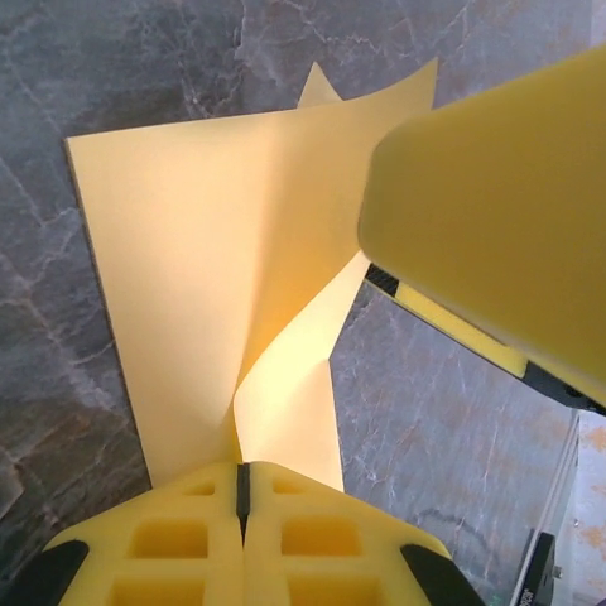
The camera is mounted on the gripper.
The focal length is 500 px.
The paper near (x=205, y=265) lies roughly 4.2cm from the fingertips.
